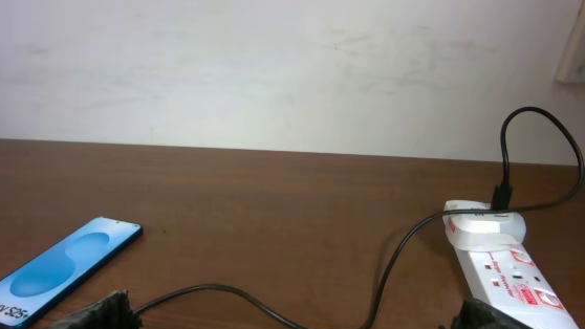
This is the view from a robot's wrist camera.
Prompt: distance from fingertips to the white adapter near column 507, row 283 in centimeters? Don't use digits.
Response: twenty-nine centimetres

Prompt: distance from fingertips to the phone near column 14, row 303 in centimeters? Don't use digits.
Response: thirty-four centimetres

